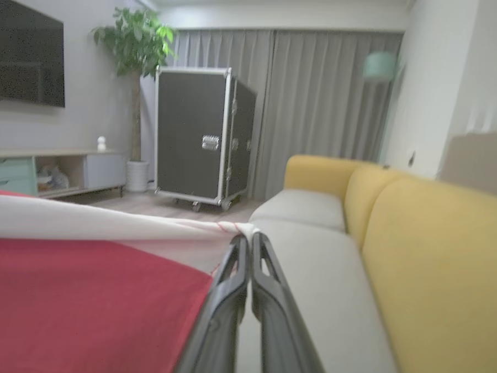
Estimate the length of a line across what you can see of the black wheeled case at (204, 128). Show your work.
True size ≈ 120.4 cm
Edge pixels: (203, 203), (206, 68)
Apparent size = √((206 − 203)² + (203 − 68)²) = 135 px
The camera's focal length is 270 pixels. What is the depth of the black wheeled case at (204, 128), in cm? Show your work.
Distance from the camera = focal length × true size / apparent size = 270 × 120.4 / 135 = 240.8 cm
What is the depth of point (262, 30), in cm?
325.2
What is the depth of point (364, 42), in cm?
304.6
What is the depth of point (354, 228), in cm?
156.4
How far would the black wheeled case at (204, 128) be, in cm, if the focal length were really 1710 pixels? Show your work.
Distance from the camera = focal length × true size / apparent size = 1710 × 120.4 / 135 = 1525.1 cm
